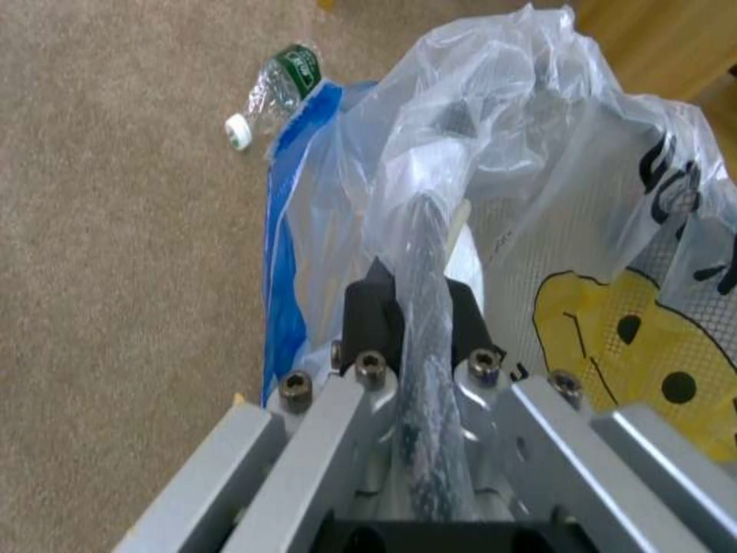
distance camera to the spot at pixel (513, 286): 21 centimetres.
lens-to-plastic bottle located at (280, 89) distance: 44 centimetres.
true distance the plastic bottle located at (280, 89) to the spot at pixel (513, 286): 35 centimetres.
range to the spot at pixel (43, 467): 30 centimetres.
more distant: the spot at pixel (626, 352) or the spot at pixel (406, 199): The spot at pixel (626, 352).
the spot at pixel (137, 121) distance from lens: 40 centimetres.
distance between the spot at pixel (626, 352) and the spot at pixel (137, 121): 47 centimetres.
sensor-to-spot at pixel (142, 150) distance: 40 centimetres.
